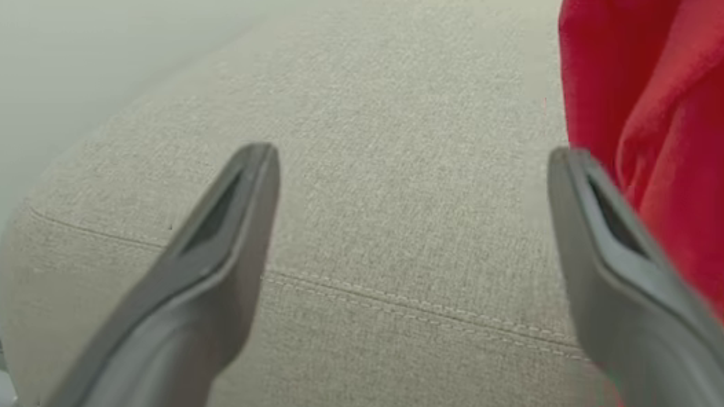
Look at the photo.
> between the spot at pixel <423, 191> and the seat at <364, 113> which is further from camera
seat at <364, 113>
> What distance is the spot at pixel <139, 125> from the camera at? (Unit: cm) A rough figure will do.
49
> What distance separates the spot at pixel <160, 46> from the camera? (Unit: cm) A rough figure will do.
94
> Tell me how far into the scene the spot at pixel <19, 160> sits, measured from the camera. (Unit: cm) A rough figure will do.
76
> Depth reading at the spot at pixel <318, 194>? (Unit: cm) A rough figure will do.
41
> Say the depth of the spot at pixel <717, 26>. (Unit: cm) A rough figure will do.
16
